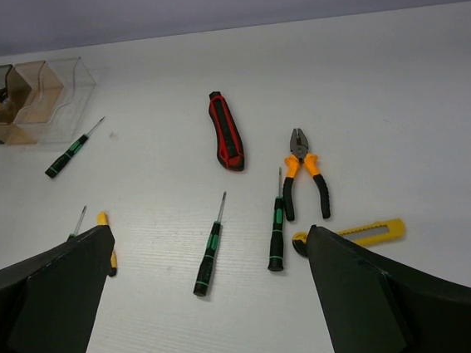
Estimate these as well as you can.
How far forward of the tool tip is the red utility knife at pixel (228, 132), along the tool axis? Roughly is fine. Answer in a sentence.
It's 0.30 m.
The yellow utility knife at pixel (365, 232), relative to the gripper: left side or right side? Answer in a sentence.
Pretty sure it's right.
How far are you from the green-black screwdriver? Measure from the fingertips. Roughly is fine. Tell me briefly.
0.27 m, roughly.
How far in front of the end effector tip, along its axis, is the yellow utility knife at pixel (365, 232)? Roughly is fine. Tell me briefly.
Something like 0.13 m.
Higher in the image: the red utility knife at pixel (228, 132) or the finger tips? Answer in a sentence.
In the image, the red utility knife at pixel (228, 132) appears higher than the finger tips.
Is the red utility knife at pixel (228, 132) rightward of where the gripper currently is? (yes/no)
Yes
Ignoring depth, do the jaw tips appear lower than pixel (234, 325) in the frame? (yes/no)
No.
